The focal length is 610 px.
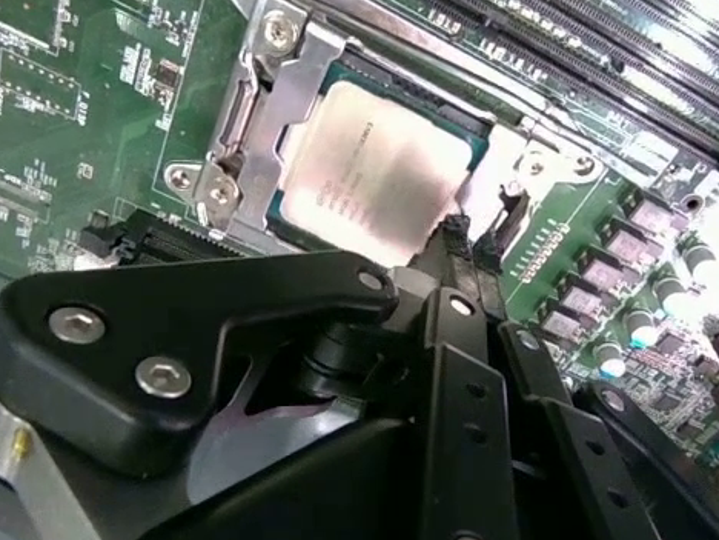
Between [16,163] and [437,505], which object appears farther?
[16,163]

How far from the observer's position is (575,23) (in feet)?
0.447

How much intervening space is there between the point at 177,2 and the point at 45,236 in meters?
0.087

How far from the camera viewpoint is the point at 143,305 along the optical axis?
82 millimetres

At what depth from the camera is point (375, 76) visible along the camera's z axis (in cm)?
14.6

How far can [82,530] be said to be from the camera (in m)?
0.066

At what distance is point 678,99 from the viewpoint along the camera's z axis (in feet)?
0.464

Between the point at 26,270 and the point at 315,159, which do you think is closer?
the point at 315,159

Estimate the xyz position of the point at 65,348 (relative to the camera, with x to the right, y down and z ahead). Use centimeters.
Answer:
(-3.3, 0.9, 7.1)

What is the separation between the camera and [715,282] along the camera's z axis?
0.168 metres

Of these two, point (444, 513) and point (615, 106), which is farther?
point (615, 106)

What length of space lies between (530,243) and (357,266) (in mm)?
75

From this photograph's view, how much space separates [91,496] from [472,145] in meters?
0.115

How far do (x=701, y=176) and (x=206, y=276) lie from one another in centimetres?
12.8

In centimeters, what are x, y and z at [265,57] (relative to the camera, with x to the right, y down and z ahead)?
(-2.2, -5.0, 15.0)

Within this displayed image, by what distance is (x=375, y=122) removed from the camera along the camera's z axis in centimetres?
15.0

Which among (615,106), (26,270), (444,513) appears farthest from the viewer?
(26,270)

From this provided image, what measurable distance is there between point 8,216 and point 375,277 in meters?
0.134

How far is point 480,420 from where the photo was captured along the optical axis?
0.270 feet

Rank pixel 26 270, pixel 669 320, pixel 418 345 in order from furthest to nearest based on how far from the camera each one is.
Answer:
1. pixel 26 270
2. pixel 669 320
3. pixel 418 345

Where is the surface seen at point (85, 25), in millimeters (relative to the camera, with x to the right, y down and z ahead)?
(-66, -59, 156)

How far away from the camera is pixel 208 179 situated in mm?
169
